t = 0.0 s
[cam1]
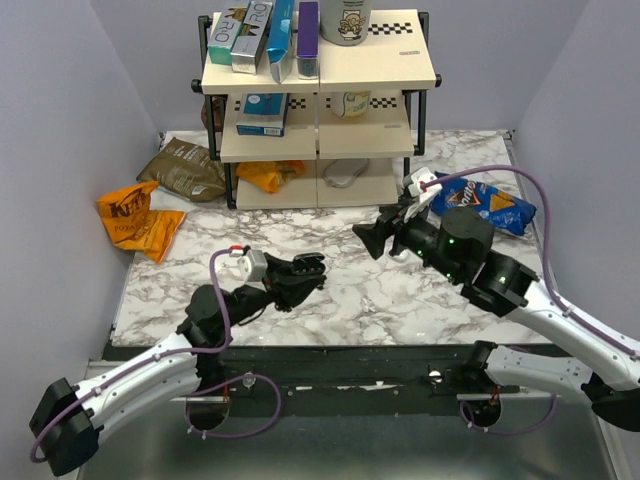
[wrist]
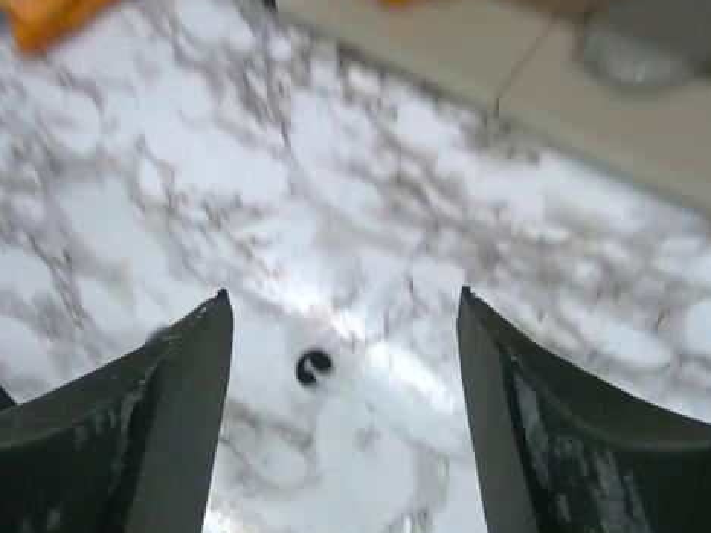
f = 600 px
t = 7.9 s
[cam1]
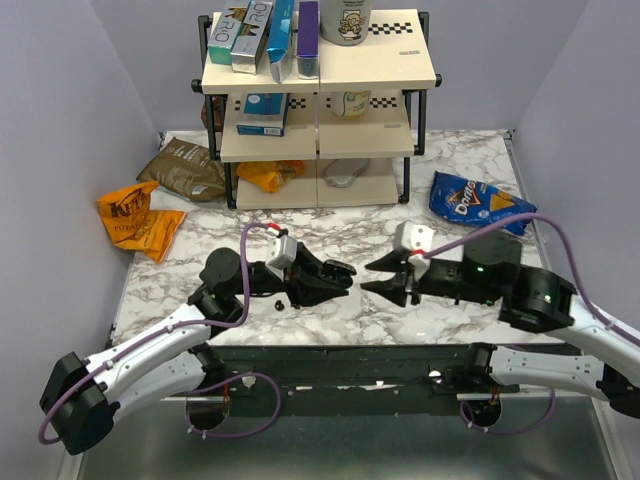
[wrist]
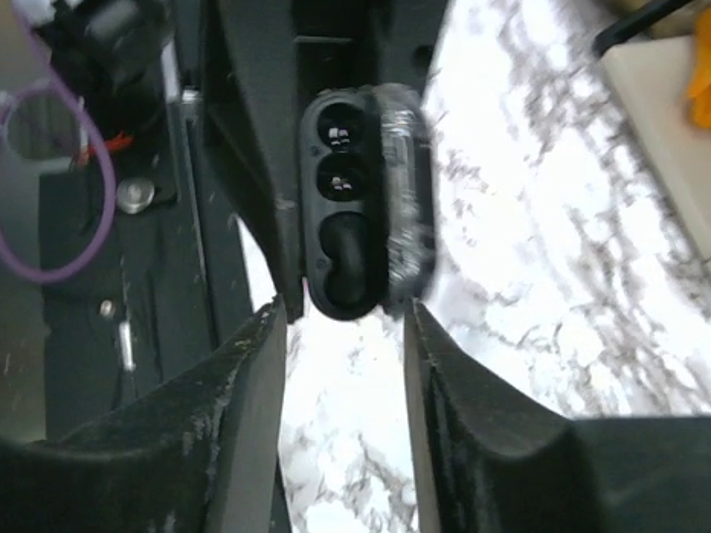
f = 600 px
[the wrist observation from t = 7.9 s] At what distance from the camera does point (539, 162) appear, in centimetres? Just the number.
55.8
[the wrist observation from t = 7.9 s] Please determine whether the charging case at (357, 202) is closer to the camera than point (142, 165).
yes
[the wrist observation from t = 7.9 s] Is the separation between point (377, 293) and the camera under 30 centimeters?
yes
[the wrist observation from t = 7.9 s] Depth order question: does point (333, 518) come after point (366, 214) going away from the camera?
yes
